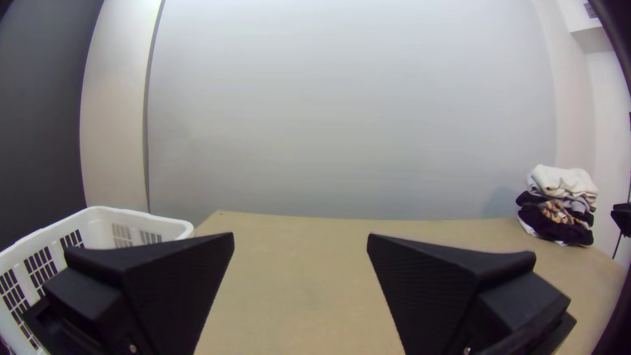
Less than 150 cm between the lens and the spot at pixel (325, 208)? Write 1 for yes and 0 for no.
Answer:
1
When you look at this picture and think about how far things are from the camera, which would you say is nearer, the spot at pixel (401, 61) or the spot at pixel (303, 263)?
Answer:
Comparing the spot at pixel (401, 61) with the spot at pixel (303, 263), the nearer to the camera is the spot at pixel (303, 263).
Tell me the distance from the viewpoint to the spot at pixel (225, 254). I need it in cm. A rough figure will do.
Answer:
From the viewpoint of this photo, the spot at pixel (225, 254) is 10 cm away.
How far off is the spot at pixel (334, 92) from whoever took this picture? I need it in cm. A rough figure will do.
Answer:
The spot at pixel (334, 92) has a depth from the camera of 61 cm.
Looking at this photo, what's the depth of the spot at pixel (350, 321)? I need it in cm. A rough figure will do.
Answer:
The distance from the camera to the spot at pixel (350, 321) comes out to 21 cm.
Could you tell me how far apart the spot at pixel (325, 208) and the spot at pixel (350, 321) really are? I need it in cm. A rough figure will do.
Answer:
The spot at pixel (325, 208) and the spot at pixel (350, 321) sit about 49 cm from each other.
Determine whether the spot at pixel (235, 114) is positioned at a distance of less than 34 cm from the camera. Write 1 for yes and 0 for no.
Answer:
0
